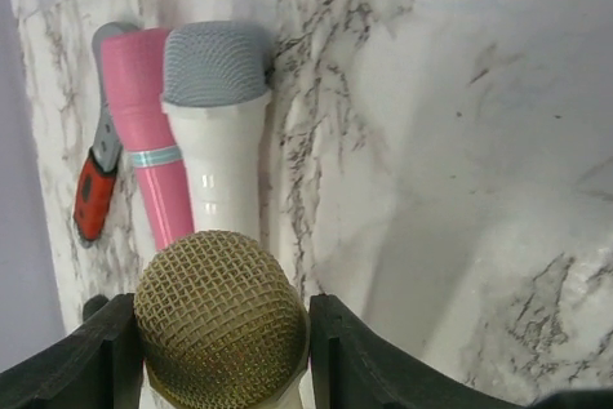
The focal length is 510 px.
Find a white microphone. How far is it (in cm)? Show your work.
Location: (217, 96)
Edges: (170, 127), (262, 131)
Size in the image = √((262 − 170)² + (131 − 127)²) = 92 px
Actual size ≈ 4.1 cm
Depth = focal length × actual size / size in the image = 510 × 4.1 / 92 = 22.7 cm
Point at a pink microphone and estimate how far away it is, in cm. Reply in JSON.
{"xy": [134, 54], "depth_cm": 25.6}
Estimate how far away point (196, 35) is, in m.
0.212
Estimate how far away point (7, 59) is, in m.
0.503
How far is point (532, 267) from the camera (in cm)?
17.0
